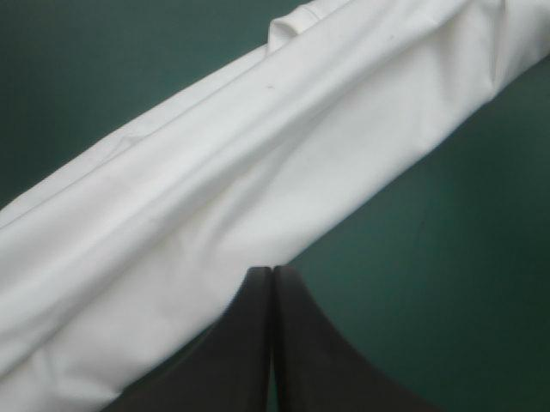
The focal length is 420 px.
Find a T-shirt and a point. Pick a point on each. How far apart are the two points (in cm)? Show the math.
T-shirt: pixel (215, 197), depth: about 26.7 cm
Point: pixel (272, 276), depth: about 10.8 cm
Difference in the image plane: about 3.9 cm
Depth difference = 26.7 - 10.8 = 15.9 cm
Distance = sqrt(difference in the image plane^2 + depth difference^2) = sqrt(3.9^2 + 15.9^2) = 16.4 cm
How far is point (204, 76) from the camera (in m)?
0.30
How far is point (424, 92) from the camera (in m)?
0.30
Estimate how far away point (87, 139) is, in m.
0.28
